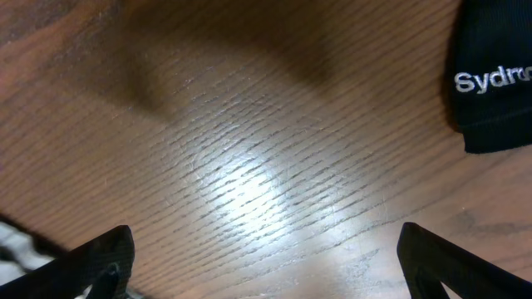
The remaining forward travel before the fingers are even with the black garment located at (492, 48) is 56 mm.
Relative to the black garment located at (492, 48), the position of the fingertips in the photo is lower.
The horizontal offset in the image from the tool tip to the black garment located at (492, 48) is 102 mm right.
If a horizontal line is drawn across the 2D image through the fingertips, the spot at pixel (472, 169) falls above it.
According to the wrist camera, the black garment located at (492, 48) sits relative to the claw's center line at 62 mm up.
